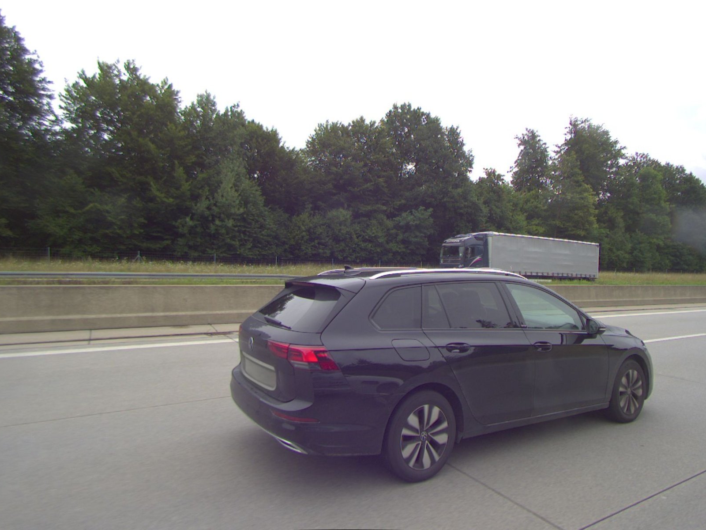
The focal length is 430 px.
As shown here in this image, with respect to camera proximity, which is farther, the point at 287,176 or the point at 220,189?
the point at 287,176

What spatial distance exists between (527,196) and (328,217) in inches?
1693

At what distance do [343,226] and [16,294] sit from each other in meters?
44.9

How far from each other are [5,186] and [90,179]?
21.7 feet

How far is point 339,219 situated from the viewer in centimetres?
5319

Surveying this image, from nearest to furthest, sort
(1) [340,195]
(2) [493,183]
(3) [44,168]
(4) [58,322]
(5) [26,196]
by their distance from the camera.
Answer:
(4) [58,322]
(3) [44,168]
(5) [26,196]
(1) [340,195]
(2) [493,183]

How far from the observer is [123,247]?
41937mm

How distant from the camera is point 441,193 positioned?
2279 inches

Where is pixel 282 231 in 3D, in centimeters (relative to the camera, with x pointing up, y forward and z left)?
(369, 4938, 804)

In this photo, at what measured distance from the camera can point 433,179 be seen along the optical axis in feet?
194

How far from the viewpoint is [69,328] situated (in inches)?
353

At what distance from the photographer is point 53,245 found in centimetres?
3892

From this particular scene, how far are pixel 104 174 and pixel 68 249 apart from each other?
7703 millimetres

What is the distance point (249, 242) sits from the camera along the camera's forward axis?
47154mm

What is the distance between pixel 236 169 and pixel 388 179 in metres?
23.2

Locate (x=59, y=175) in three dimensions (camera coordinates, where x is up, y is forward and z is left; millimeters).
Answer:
(7979, 40430, 27309)

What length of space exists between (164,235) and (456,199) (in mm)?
35532

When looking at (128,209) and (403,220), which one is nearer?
(128,209)

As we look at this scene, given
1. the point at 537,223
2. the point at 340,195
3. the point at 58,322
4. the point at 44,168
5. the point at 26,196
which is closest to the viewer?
the point at 58,322

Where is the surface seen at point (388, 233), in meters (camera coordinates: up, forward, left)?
(3.84, 56.09, -4.64)

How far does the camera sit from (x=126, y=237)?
133 ft

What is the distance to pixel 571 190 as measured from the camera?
77.8 meters

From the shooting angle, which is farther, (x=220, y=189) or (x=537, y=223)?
(x=537, y=223)
